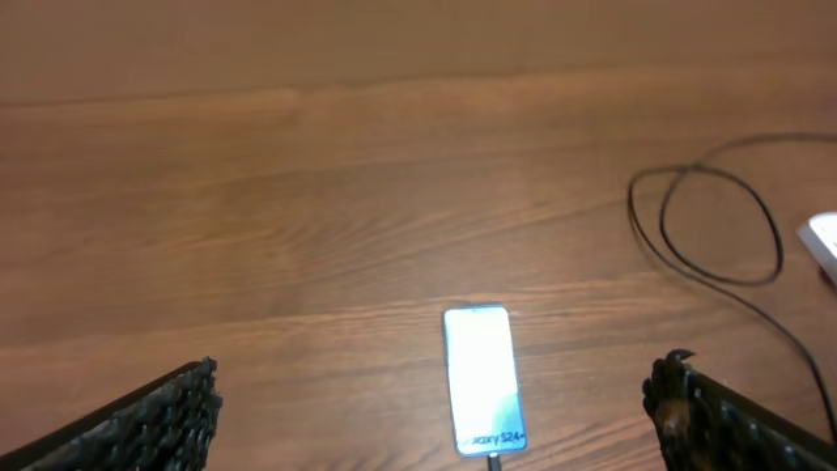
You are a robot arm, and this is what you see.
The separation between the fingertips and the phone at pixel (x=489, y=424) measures 40.8 centimeters.
